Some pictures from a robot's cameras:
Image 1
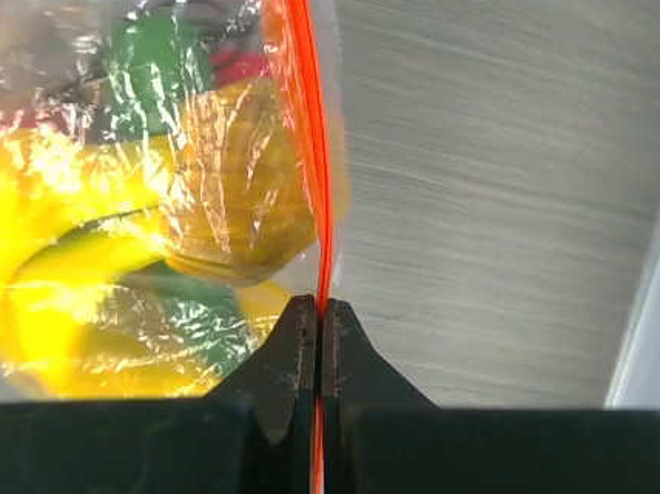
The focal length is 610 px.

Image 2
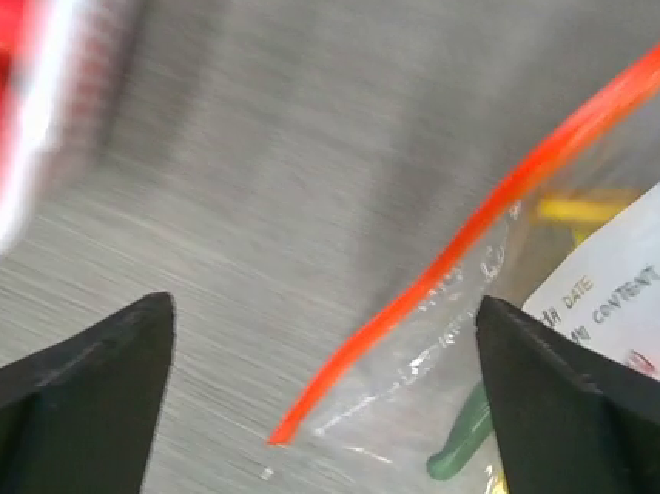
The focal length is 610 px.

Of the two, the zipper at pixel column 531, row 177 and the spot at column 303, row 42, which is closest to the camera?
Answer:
The zipper at pixel column 531, row 177
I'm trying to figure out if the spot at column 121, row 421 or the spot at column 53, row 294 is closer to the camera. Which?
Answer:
The spot at column 121, row 421
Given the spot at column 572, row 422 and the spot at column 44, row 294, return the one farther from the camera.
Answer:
The spot at column 44, row 294
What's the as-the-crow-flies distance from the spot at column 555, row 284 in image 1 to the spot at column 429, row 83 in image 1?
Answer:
17.9 cm
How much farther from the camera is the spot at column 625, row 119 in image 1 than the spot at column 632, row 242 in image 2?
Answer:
25.9 cm
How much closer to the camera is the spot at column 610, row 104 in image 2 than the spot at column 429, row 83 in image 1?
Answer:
21.6 cm
